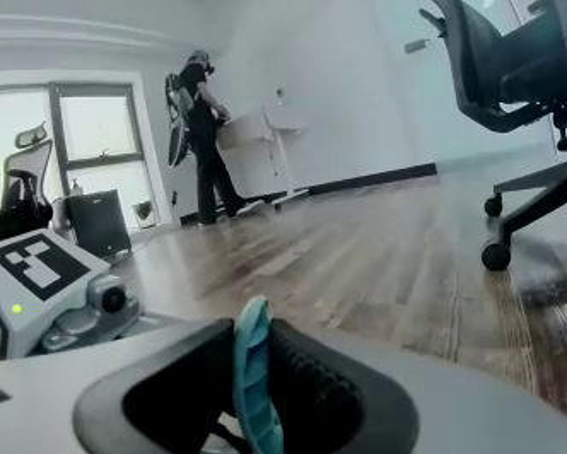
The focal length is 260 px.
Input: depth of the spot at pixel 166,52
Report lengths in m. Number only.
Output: 2.43
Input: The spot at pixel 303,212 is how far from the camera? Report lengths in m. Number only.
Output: 1.80
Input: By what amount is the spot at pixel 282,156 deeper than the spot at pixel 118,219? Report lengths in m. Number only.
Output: 0.67
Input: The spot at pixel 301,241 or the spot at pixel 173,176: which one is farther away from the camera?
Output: spot at pixel 173,176
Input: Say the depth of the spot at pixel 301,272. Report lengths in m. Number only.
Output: 0.77
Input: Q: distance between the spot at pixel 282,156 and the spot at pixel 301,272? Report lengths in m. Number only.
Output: 1.85
